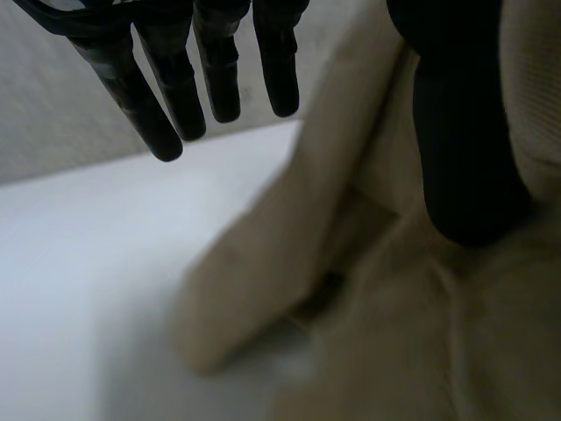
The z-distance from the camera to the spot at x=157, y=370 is 0.32 m.
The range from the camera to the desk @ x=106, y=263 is 0.41 m.
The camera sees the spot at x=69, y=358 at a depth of 0.33 m.
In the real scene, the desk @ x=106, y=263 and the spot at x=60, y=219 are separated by 0.11 m, point to point.
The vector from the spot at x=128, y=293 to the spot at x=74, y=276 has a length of 0.07 m.
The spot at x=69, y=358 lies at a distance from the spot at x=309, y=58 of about 0.66 m.
